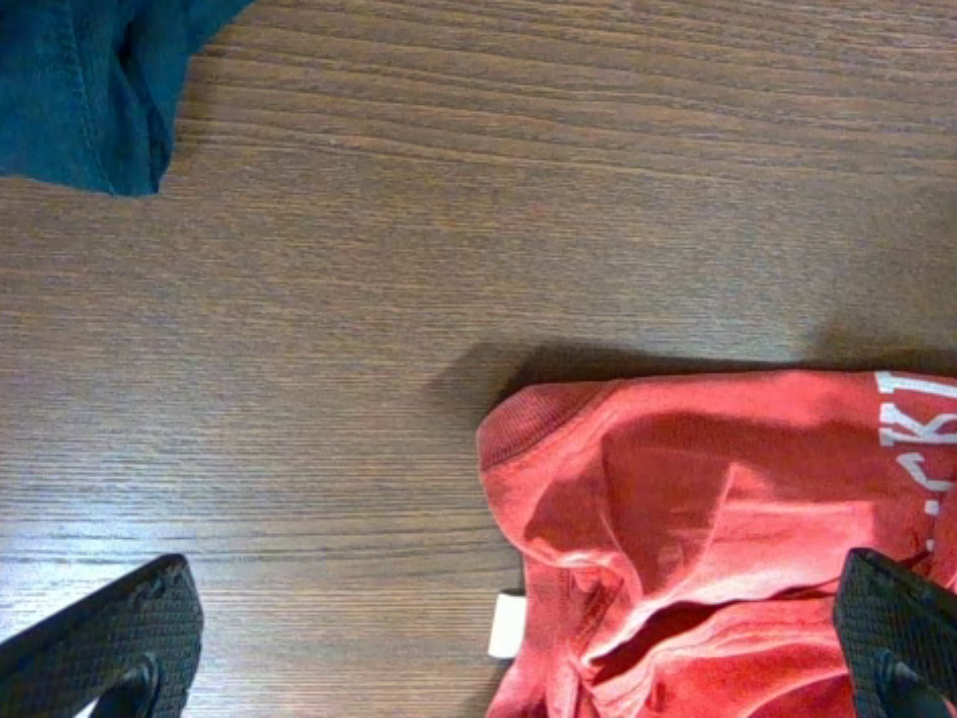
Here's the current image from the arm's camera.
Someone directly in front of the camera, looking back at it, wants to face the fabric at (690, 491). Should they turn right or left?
left
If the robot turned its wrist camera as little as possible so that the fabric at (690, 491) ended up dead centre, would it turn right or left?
right
